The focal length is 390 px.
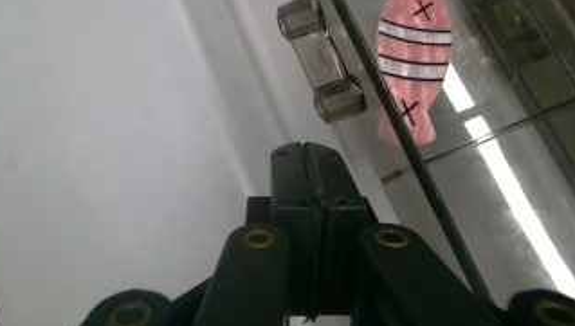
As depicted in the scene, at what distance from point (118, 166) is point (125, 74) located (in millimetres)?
35

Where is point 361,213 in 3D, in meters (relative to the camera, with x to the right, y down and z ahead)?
(0.014, 0.009, 0.074)

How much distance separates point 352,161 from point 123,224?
8.1 cm

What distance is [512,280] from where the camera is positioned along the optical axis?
138mm

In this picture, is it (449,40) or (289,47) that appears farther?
(289,47)

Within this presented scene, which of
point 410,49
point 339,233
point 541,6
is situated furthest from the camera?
point 541,6

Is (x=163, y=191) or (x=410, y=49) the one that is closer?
(x=410, y=49)

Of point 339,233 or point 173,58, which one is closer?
point 339,233

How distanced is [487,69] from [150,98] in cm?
13.1

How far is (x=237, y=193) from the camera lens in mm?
135

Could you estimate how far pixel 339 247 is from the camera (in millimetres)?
75

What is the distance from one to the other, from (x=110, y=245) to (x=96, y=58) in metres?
0.069

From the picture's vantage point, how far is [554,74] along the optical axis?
0.137 m

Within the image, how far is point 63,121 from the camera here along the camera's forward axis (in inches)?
5.32

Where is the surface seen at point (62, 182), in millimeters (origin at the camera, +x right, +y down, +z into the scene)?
(-77, 7, 130)

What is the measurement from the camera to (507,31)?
0.147 metres

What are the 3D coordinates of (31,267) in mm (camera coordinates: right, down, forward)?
(-83, 34, 124)

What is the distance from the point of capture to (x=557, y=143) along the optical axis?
0.485 ft

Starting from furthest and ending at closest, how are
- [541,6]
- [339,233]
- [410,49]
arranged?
[541,6]
[410,49]
[339,233]

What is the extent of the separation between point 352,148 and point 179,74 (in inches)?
2.73

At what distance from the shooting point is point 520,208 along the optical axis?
14.5cm

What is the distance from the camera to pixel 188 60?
0.475ft

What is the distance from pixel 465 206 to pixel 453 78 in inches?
1.95
